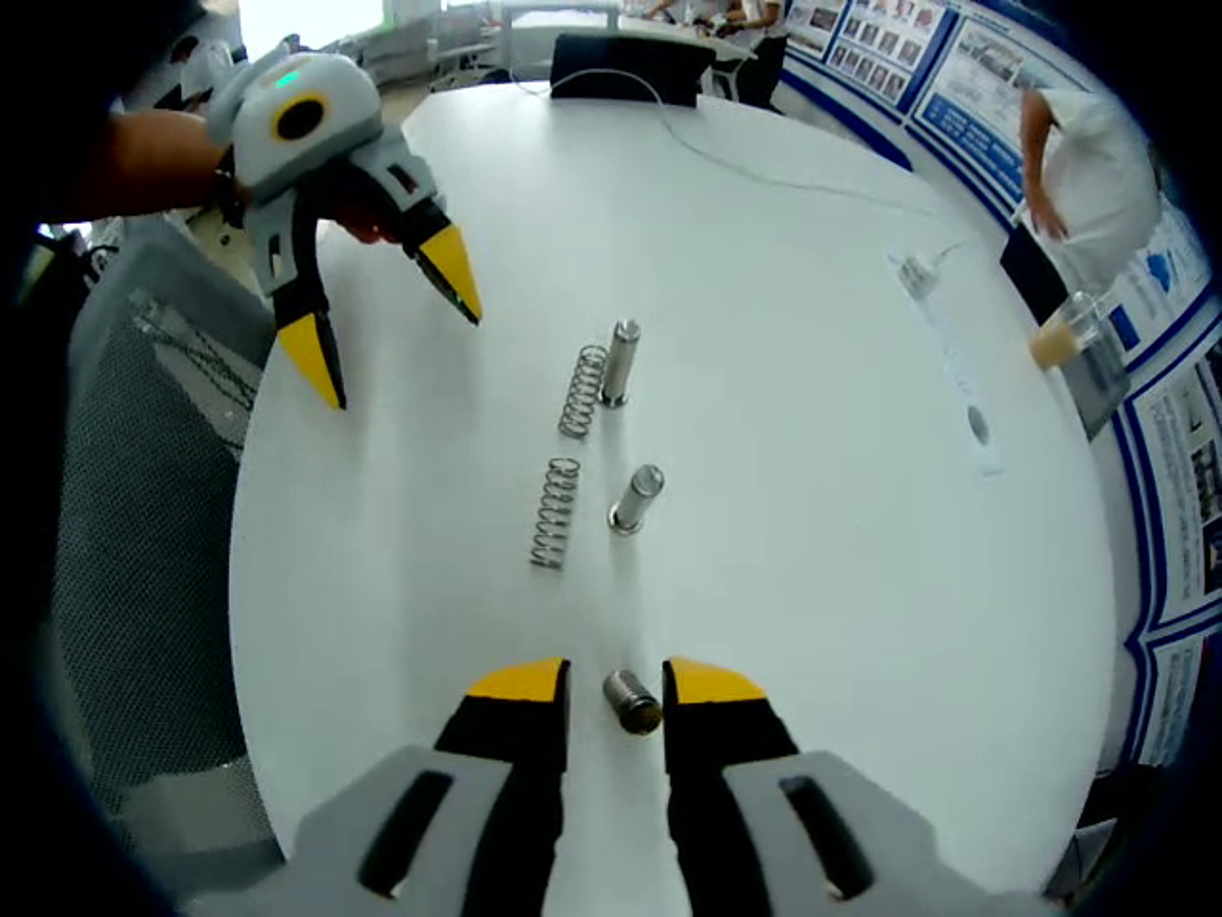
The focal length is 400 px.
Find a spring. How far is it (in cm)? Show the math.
Pixel: (554, 520)
Opposite edges: (545, 565), (564, 458)
Size in the image = √((564 − 545)² + (565 − 458)²) = 109 px
Physical size ≈ 5.4 cm
Distance from the camera = focal length × physical size ÷ size in the image = 400 × 5.4 ÷ 109 = 19.8 cm
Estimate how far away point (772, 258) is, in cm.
28.9
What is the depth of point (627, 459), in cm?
20.8
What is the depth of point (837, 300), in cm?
28.5
